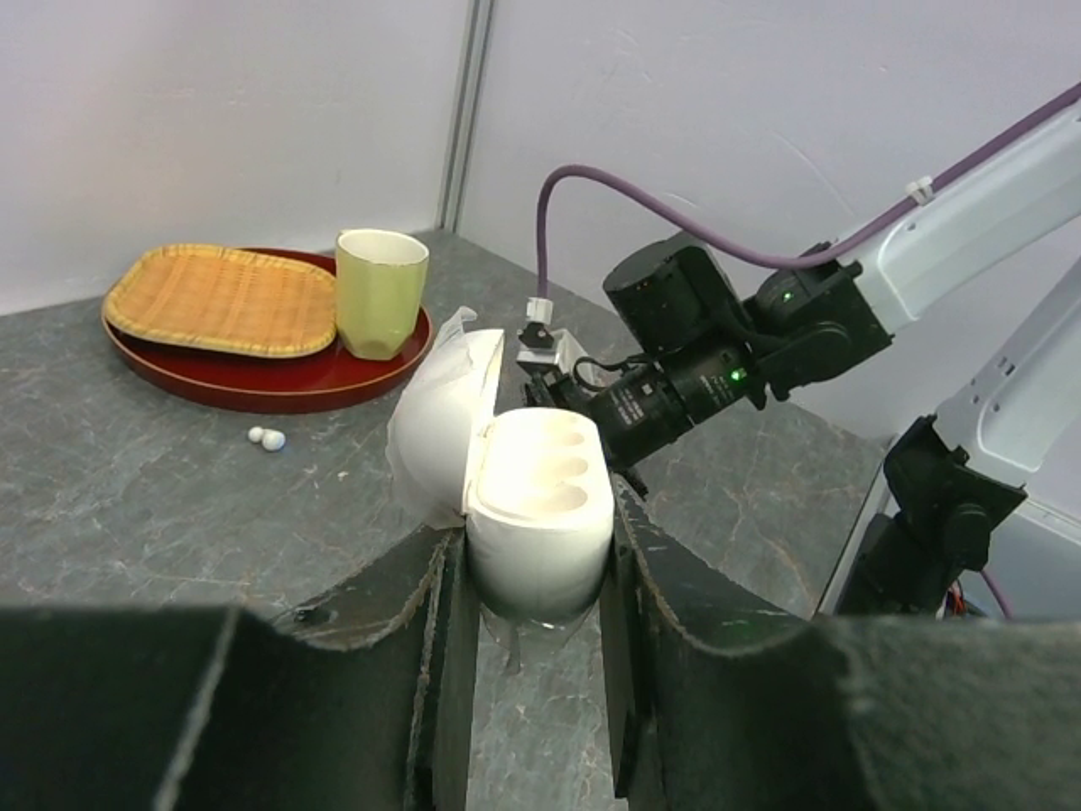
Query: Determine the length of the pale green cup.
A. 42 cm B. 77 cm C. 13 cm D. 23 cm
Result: C
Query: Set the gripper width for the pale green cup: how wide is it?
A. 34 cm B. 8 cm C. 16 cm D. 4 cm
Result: B
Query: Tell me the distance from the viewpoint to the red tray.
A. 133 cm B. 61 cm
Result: B
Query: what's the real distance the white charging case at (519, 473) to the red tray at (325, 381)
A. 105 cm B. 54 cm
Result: B
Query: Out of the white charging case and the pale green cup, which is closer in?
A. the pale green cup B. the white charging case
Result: B
